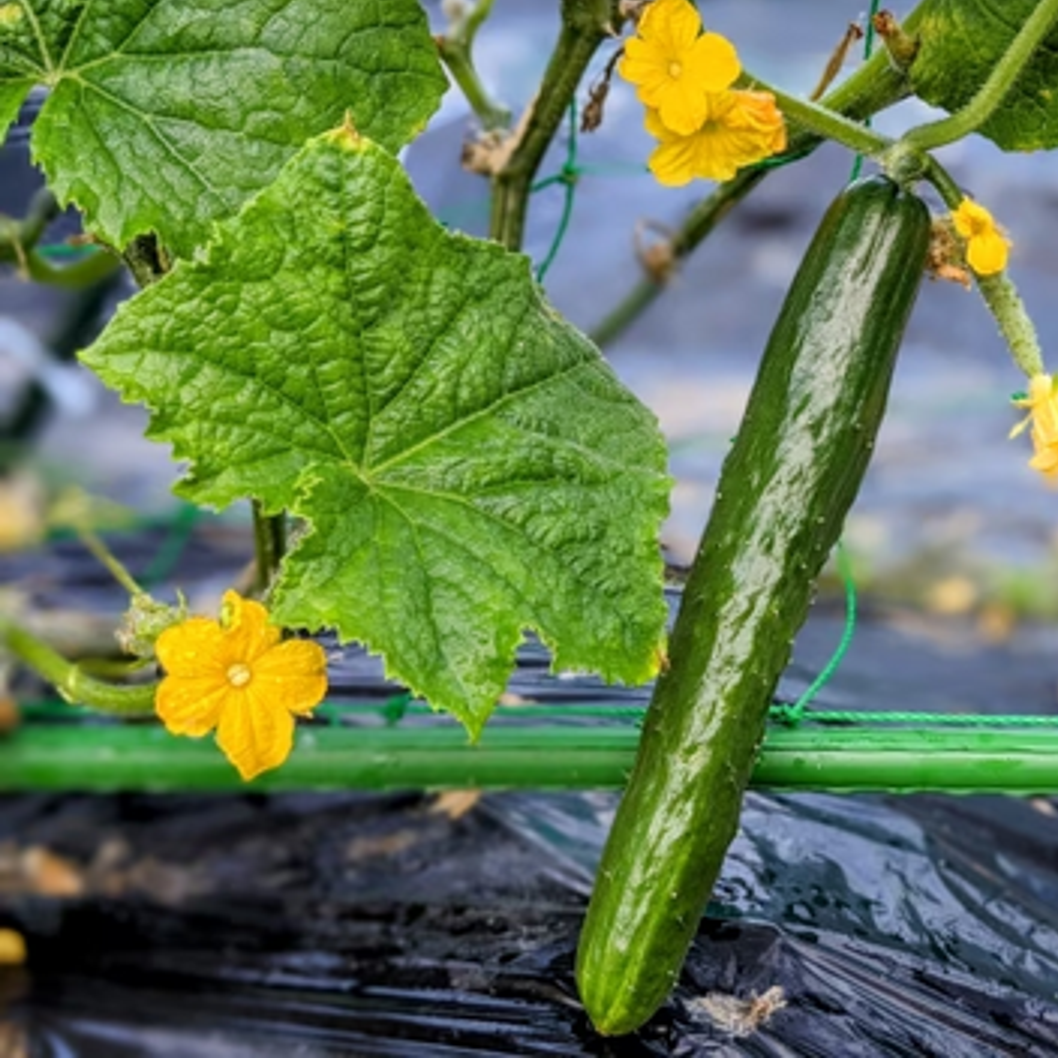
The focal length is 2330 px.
When the hanging cucumber at pixel <752, 593> and the spot at <512, 870> are compared by camera distance, the farther is the spot at <512, 870>.
The estimated depth of the green leaf at pixel <404, 431> from the camera is 54.7 cm.
The range from the camera to the spot at <590, 825> is 75.4 cm.
The estimated depth of the yellow flower at pixel <238, 683> from the camera is 55.9 cm.
The spot at <106, 837> appears at a camera distance of 81.8 cm.
